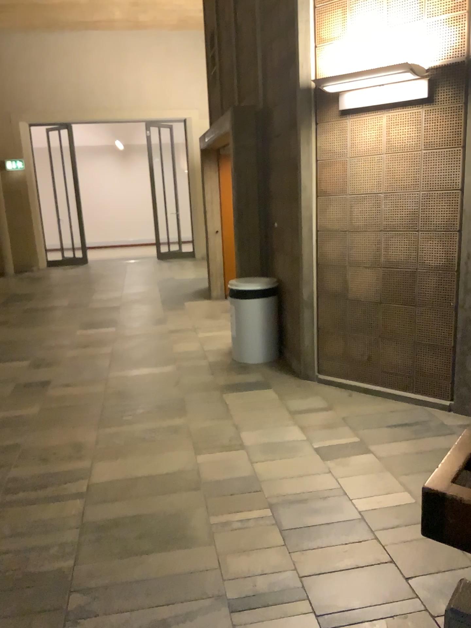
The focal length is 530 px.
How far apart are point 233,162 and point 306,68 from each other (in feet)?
4.67

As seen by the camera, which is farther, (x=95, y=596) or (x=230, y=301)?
(x=230, y=301)

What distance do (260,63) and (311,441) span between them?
326cm

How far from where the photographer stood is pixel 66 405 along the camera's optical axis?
3924 mm

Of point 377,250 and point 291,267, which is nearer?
point 377,250

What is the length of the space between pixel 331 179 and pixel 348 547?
97.5 inches

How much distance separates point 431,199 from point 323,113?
0.99m

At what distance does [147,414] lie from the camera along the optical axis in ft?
12.1

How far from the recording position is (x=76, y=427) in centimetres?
355

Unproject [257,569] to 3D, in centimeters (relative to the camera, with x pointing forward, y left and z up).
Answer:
(216, -10, -108)

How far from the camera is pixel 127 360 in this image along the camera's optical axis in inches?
191

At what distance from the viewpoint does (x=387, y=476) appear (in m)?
2.79

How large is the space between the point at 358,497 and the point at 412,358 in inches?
53.4

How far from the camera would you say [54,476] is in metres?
2.94

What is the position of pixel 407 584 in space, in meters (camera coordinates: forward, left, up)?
(2.02, -0.66, -1.06)

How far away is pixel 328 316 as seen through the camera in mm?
4031

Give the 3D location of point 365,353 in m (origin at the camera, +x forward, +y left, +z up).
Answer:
(3.89, -0.97, -0.34)

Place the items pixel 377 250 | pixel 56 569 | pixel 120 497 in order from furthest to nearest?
pixel 377 250
pixel 120 497
pixel 56 569

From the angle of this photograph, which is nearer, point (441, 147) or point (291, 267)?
point (441, 147)

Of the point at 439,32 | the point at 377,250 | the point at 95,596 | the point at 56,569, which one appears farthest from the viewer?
the point at 377,250

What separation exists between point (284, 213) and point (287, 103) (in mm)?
899

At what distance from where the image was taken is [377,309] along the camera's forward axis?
376 centimetres

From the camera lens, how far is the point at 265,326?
15.3ft
